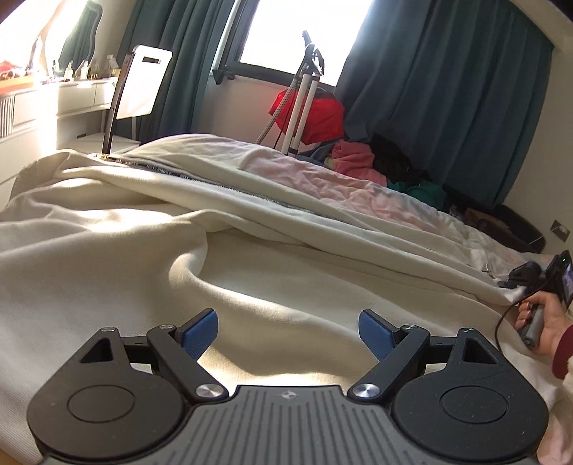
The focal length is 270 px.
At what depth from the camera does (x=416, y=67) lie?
1.236 metres

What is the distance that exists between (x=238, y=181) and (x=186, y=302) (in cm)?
25.5

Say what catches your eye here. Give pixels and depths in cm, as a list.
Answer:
- chair (140, 86): 91.6 cm
- cream zip-up garment (172, 250): 22.2 cm
- red garment (315, 114): 121.1 cm

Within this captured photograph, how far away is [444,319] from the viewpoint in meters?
0.297

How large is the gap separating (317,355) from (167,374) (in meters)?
0.145

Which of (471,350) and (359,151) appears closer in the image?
(471,350)

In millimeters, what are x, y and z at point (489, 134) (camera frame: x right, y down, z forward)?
(1428, -814, 1372)

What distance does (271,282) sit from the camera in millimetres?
265

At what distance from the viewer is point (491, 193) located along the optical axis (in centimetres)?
160.5

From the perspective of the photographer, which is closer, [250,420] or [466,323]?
[250,420]

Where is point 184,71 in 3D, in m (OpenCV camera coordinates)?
(-0.651, -1.100, 1.298)

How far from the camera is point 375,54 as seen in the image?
1.235 meters

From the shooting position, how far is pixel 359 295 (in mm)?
282

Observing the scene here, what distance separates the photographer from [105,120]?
1.330 meters

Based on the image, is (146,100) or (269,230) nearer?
(269,230)

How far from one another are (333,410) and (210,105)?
182.3 cm

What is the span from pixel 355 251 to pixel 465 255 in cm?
40.3

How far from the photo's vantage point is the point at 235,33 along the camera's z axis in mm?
1315
